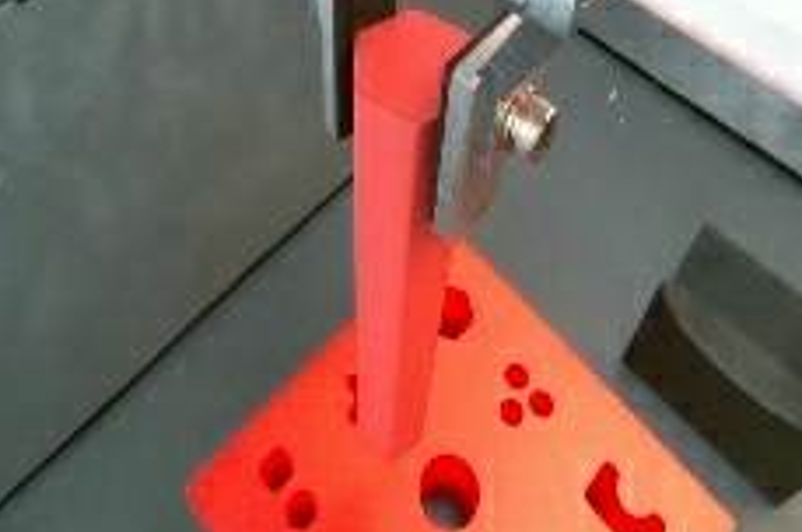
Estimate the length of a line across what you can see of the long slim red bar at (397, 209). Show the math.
True span ≈ 14.7 cm
Opposite edges: (378, 449), (414, 13)
Span in pixels = √((414 − 378)² + (449 − 13)²) = 437 px
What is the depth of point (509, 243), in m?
0.464
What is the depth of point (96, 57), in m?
0.389
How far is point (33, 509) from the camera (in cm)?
37.4
